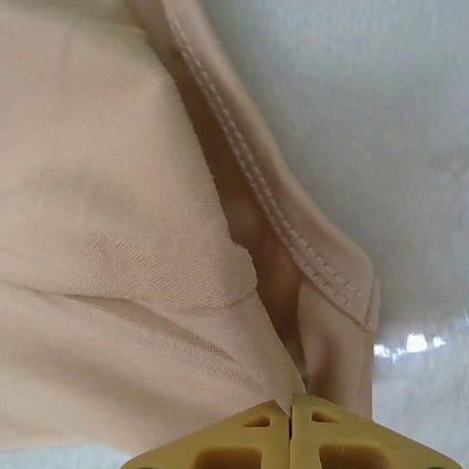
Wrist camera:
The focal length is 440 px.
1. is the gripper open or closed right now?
It's closed, or very nearly so, with the fingertips together at the fabric.
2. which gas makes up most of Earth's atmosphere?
Nitrogen
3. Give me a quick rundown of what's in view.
A beige, stretchy-looking garment with stitched edging lies folded across a pale whitish-grey surface. Two yellow gripper fingers come in from the bottom, with their tips at the fabric. There's a shiny glare spot on the surface at the right.
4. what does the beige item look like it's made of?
Soft knit fabric
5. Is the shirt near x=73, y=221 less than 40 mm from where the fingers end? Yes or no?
No.
